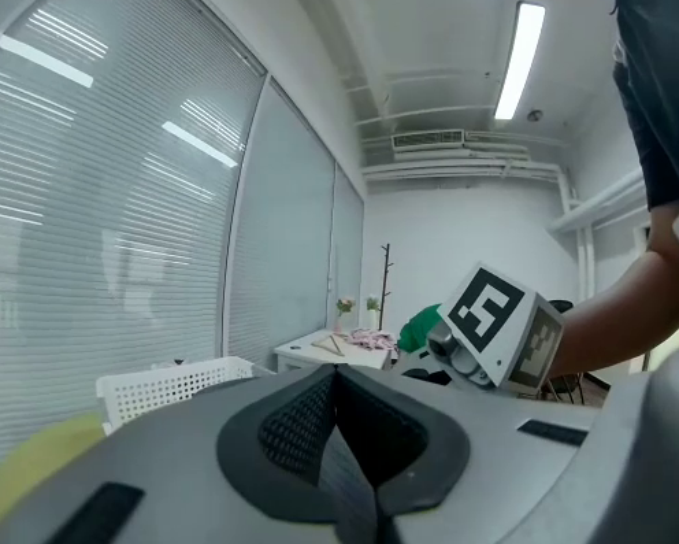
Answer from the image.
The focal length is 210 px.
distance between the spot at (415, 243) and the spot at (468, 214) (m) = 0.86
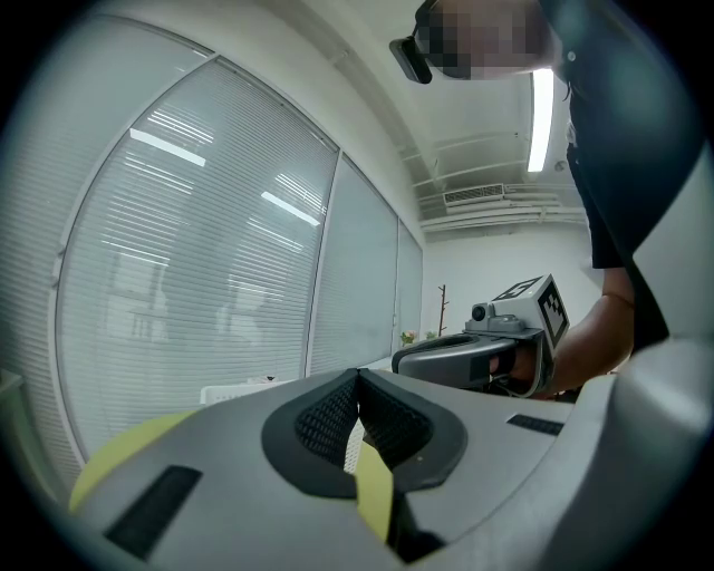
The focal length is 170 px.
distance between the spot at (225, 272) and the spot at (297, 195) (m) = 0.54
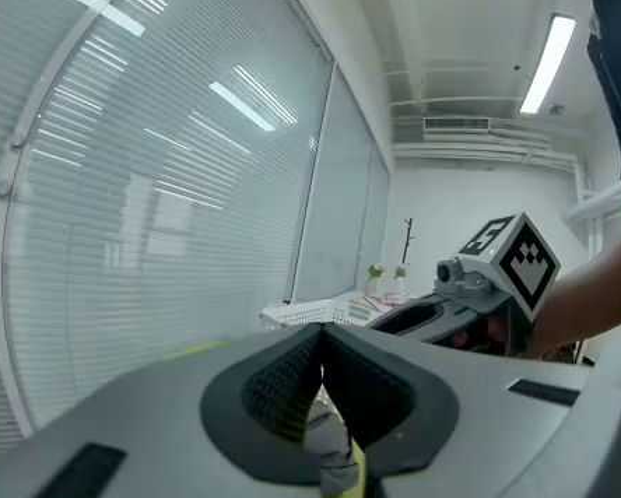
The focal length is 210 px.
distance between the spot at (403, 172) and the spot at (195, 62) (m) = 3.05
